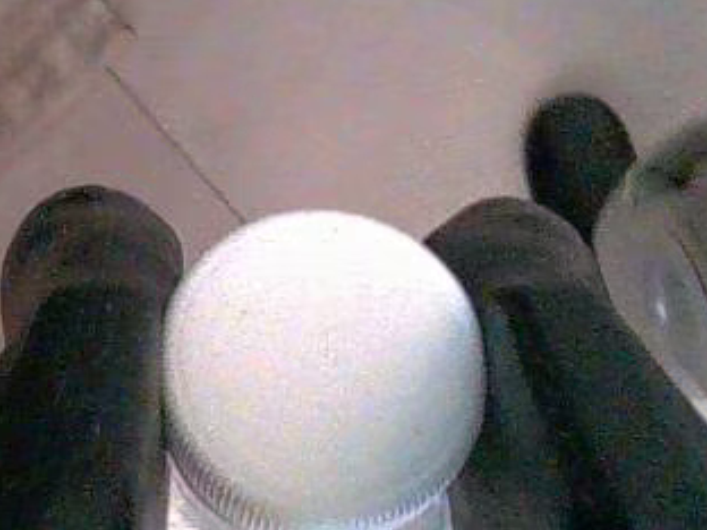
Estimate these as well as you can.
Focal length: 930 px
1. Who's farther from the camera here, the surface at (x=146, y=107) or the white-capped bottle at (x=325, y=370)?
The surface at (x=146, y=107) is deeper.
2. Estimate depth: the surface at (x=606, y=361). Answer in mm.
The surface at (x=606, y=361) sits about 72 mm away.
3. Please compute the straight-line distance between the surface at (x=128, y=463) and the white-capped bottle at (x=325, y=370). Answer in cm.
About 2.0 cm.
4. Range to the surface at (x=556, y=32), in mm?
Around 612 mm.
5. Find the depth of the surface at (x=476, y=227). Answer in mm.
Roughly 94 mm.
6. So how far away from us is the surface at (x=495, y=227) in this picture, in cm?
I'd estimate 9.3 cm.
